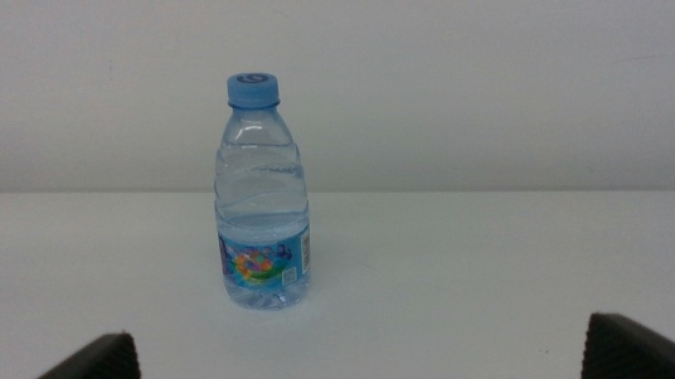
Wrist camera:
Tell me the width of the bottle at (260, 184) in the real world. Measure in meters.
0.059
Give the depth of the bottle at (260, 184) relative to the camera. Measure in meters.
0.362
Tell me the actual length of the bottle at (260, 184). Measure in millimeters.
160
